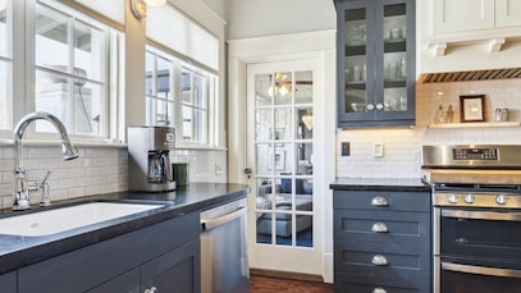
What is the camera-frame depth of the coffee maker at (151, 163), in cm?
211.9
